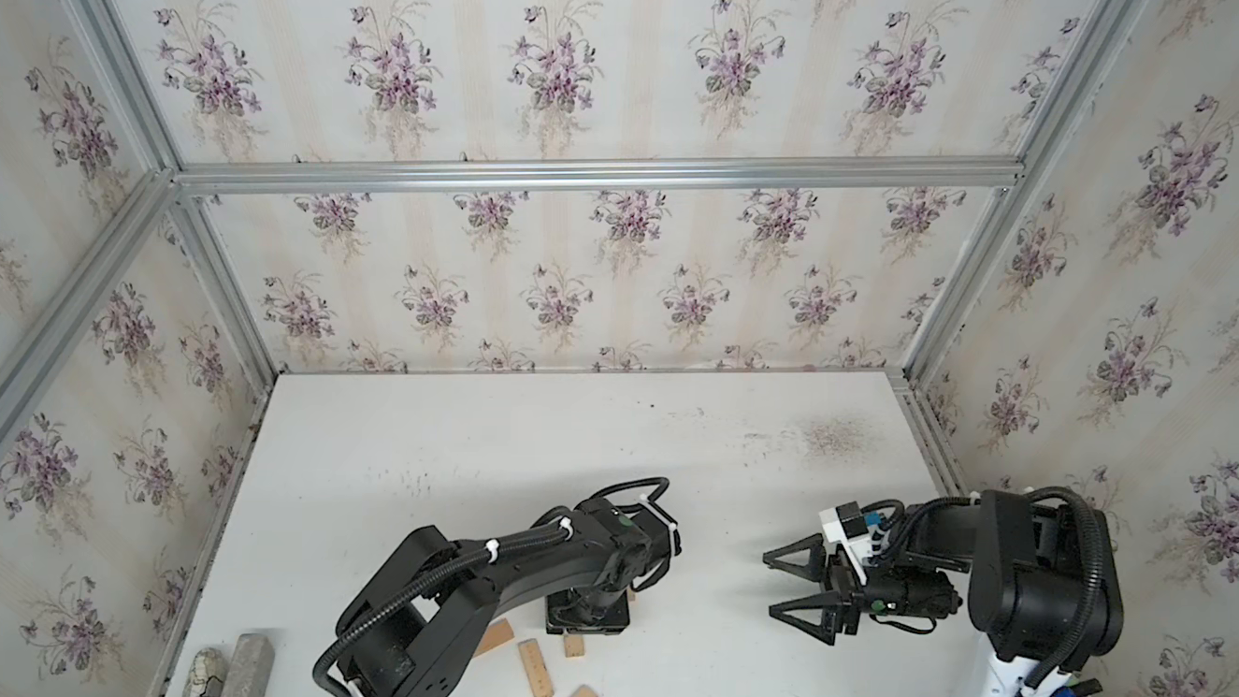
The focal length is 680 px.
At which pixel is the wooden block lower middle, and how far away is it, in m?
(539, 681), 0.865 m
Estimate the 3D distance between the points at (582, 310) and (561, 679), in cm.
61.4
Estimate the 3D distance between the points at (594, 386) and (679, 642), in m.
0.517
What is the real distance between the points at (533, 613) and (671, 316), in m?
0.570
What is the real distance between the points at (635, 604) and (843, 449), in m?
0.458
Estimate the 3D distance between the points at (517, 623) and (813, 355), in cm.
73.8
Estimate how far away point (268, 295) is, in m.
1.139
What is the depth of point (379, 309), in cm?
117.1
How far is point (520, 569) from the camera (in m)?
0.566
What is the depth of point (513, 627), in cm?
92.2
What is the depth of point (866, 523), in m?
0.774
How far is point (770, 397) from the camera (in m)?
1.208
